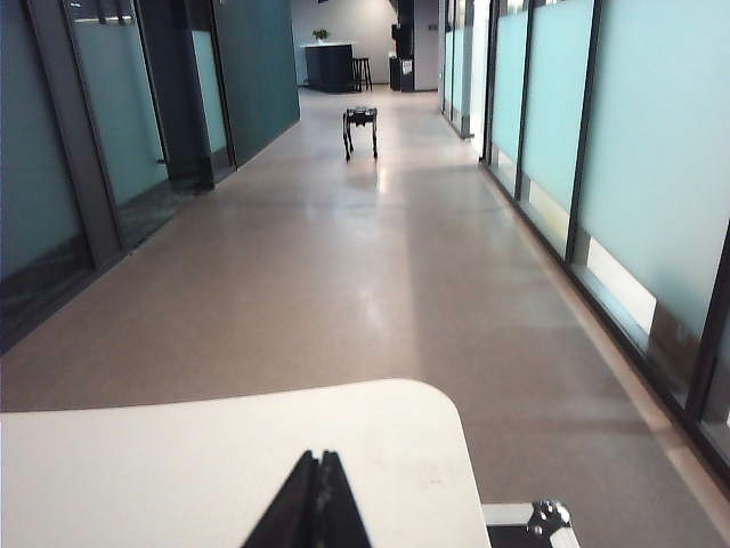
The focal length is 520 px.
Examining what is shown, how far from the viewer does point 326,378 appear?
181.2cm

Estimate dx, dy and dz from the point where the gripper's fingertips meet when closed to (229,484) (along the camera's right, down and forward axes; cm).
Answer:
(-8.3, 10.0, 24.0)

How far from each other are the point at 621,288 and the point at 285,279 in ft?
5.02

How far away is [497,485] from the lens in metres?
1.33

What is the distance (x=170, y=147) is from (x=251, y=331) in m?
2.22

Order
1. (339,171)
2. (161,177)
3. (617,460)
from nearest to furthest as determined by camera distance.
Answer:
(617,460)
(161,177)
(339,171)

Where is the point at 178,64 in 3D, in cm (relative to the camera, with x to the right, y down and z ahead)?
(-145.4, -156.5, 392.9)

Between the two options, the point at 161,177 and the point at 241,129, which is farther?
the point at 241,129

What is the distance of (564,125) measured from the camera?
2.60 metres

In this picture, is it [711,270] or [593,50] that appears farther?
[593,50]

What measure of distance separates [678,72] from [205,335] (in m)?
1.90

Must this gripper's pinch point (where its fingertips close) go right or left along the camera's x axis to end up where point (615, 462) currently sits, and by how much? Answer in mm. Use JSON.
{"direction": "right", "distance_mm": 658}

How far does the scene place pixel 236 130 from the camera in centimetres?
504.7

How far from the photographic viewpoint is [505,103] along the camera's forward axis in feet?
12.72

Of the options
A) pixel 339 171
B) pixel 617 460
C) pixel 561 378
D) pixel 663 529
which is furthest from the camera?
pixel 339 171

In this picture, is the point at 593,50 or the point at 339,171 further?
the point at 339,171

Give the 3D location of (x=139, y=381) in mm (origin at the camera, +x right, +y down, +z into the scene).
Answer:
(-819, 387, 1841)

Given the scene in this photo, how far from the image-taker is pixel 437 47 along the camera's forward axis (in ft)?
23.30

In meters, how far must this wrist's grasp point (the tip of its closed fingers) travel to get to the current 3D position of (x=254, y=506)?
0.25

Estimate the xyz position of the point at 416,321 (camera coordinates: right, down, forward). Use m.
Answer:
(0.190, 0.205, 2.164)

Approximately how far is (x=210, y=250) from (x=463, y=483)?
2907 millimetres

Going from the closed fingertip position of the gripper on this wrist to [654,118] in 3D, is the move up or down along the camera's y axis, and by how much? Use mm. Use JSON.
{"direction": "up", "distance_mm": 544}

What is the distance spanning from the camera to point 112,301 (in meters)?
2.45

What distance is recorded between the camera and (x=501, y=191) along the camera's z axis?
400.7 cm

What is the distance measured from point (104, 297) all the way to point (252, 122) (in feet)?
11.16

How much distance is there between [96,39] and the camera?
2846 mm

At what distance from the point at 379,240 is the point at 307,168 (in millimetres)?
2090
